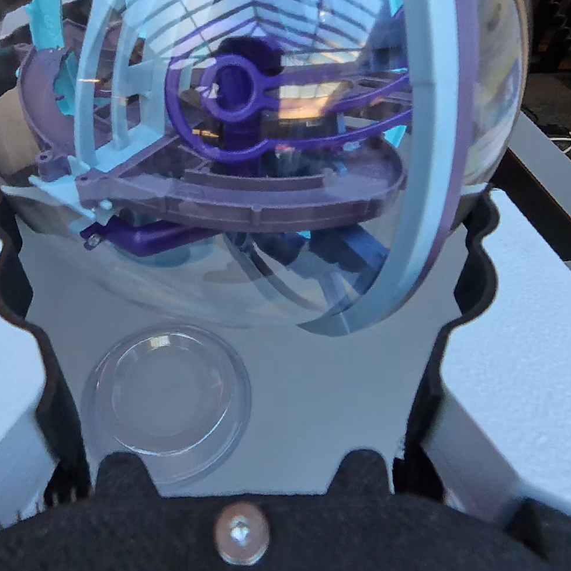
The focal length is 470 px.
- Is the separation between the table at x=333, y=391 and the camera under 280 mm?
- no
- Which is nearer to us in this shot, point x=263, y=471 or point x=561, y=417?
- point x=561, y=417
- Please determine how far apart the violet loop track at x=235, y=88 and point x=561, y=417 are. Roughly is fine.
- about 75 mm
- How much farther into the scene does point x=66, y=297 lie than point x=251, y=0? Roughly is fine.
- about 285 mm
- how far the table at x=333, y=391 from point x=281, y=215
Roughly is fine.
- about 275 mm
- What distance separates the violet loop track at x=235, y=88 from the camera? Roughly is fine.
- about 86 mm
- Point x=373, y=369 or point x=487, y=177: which one is farther away from the camera?
- point x=373, y=369
